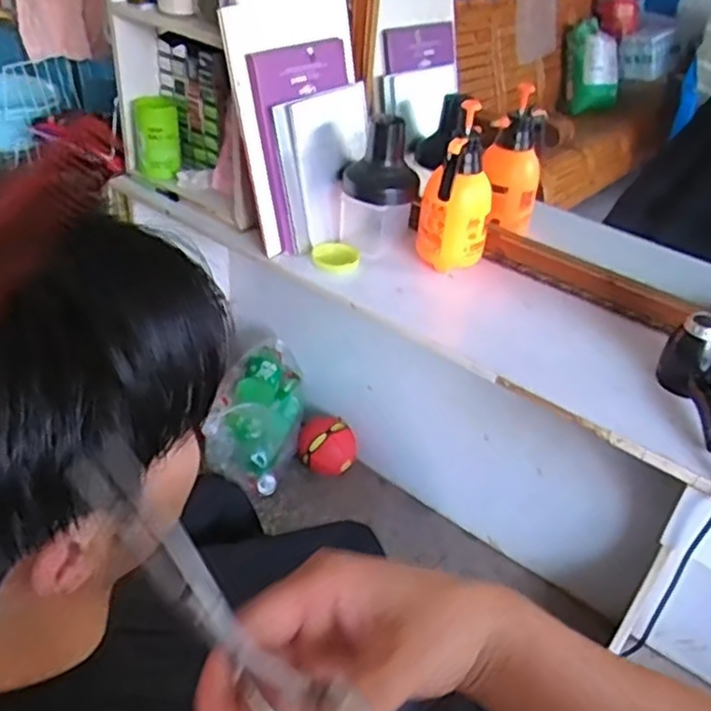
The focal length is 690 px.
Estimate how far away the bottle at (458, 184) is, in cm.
130.4
